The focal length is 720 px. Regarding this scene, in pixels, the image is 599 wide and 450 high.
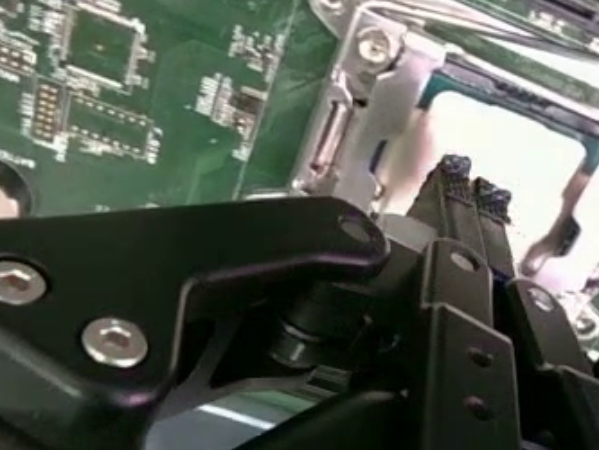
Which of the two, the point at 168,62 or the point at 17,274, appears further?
the point at 168,62

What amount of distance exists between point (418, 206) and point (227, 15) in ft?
0.20

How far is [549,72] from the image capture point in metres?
0.15

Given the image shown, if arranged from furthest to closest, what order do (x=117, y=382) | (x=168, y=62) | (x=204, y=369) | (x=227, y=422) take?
(x=227, y=422)
(x=168, y=62)
(x=204, y=369)
(x=117, y=382)

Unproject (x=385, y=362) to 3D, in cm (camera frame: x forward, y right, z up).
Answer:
(10.1, 1.2, -2.0)

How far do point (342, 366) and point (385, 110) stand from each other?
7.1cm

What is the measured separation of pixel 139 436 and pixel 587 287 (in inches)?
5.38

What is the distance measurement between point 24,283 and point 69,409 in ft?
0.05

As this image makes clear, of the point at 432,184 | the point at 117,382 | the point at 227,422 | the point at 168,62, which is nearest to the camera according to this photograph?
the point at 117,382

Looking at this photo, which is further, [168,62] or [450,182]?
[168,62]

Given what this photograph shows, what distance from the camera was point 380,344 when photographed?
108mm

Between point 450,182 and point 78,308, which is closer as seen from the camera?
point 78,308

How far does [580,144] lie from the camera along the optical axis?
158 millimetres

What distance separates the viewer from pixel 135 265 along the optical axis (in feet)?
0.28

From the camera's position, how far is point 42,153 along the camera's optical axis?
188 millimetres

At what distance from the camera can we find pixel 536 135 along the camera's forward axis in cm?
15.7

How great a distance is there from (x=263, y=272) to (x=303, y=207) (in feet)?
0.06

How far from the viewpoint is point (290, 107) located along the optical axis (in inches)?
6.75

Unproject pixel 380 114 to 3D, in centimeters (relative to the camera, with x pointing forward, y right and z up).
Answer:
(16.2, 1.8, 2.5)

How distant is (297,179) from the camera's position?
0.17m

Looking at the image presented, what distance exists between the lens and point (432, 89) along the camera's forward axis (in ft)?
0.52

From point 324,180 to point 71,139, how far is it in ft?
0.21

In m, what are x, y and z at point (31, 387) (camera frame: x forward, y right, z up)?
(0.070, -0.025, -0.015)
